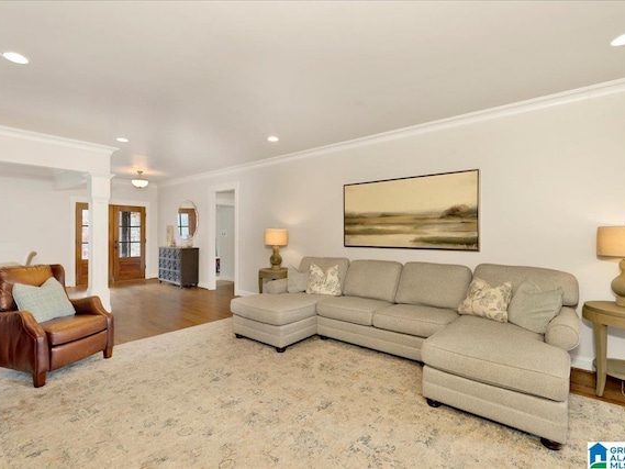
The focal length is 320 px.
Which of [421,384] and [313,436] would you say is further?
[421,384]

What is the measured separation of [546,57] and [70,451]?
411cm

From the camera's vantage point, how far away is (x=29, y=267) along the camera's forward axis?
3.27m

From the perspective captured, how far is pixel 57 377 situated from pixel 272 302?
2.07 metres

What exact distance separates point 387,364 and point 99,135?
4.49 metres

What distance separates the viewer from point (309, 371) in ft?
9.70

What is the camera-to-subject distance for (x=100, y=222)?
15.8 feet

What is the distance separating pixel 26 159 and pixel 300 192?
144 inches

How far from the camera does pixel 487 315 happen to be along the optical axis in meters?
2.93

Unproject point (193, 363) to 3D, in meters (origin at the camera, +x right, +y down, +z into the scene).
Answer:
(-1.16, 1.26, 3.14)

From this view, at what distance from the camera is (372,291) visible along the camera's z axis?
3.88m

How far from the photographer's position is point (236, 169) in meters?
6.21

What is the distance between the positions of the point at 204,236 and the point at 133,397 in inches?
194

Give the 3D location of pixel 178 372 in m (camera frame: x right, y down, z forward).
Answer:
(-1.22, 1.26, 2.92)

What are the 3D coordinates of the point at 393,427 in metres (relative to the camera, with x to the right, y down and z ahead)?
(0.53, 1.26, 2.12)

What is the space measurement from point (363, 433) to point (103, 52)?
123 inches

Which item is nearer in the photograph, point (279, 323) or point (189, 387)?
point (189, 387)

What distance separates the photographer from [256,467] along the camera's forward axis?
1.77 m

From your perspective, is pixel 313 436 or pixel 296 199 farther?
pixel 296 199

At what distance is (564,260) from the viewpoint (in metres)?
3.09

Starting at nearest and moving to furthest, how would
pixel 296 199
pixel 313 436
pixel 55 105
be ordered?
pixel 313 436
pixel 55 105
pixel 296 199

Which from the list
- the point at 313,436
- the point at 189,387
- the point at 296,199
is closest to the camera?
the point at 313,436

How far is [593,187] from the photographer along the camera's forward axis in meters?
2.96
